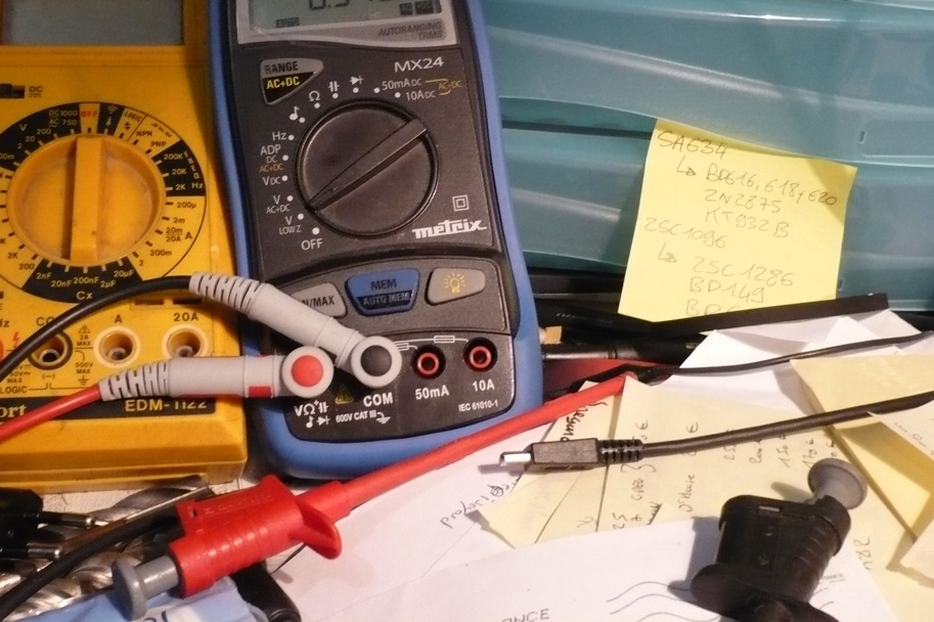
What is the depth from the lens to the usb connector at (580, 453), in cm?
37.3
